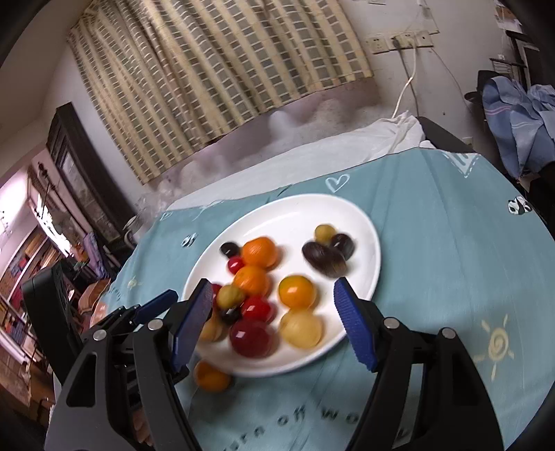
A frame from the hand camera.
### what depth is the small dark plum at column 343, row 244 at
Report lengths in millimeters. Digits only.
220

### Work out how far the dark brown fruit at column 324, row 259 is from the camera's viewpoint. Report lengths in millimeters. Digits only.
200

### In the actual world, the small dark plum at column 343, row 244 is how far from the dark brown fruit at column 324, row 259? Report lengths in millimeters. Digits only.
35

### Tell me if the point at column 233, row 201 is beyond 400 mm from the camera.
yes

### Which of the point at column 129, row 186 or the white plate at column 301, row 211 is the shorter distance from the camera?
white plate at column 301, row 211

